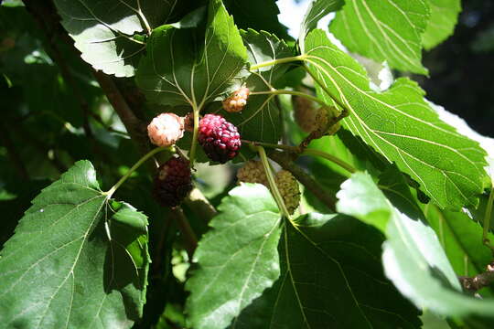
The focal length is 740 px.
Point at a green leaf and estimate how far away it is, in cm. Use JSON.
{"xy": [400, 127], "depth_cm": 27.8}
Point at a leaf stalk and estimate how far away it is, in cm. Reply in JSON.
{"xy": [273, 182], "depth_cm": 27.2}
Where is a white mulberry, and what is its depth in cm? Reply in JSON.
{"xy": [288, 190], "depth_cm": 28.8}
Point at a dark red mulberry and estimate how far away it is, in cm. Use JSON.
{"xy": [173, 182], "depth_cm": 26.7}
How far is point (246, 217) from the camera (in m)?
0.25
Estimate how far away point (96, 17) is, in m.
0.27
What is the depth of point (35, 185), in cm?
33.9
